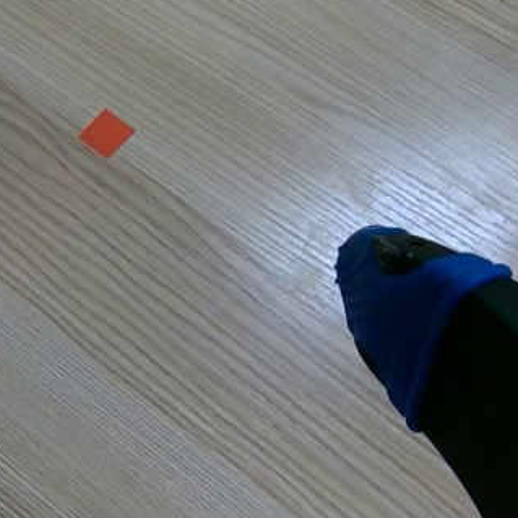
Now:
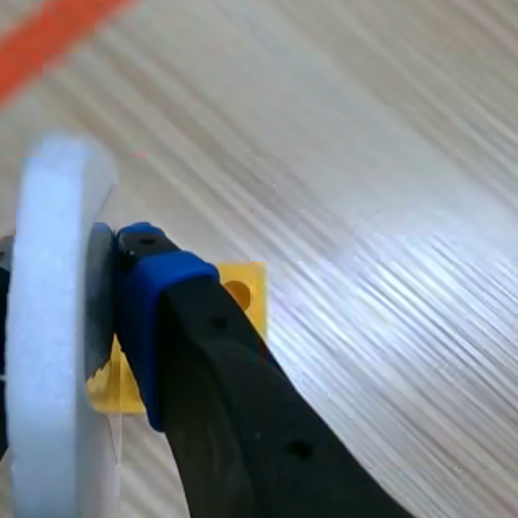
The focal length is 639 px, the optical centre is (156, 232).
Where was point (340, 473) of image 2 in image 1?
on the gripper
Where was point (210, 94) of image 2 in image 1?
out of view
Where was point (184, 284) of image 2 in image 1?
on the gripper
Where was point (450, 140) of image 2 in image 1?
out of view
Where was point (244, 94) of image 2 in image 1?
out of view
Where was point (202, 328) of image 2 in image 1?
on the gripper
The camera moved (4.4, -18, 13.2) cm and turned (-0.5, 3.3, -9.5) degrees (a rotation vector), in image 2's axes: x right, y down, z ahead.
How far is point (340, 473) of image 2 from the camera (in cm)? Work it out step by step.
Same point in image 1: it moves with the camera, so can't triangulate
Estimated depth ≈ 6.2 cm
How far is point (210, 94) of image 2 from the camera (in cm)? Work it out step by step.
Same point in image 1: out of view, so can't triangulate
Estimated depth ≈ 23.3 cm
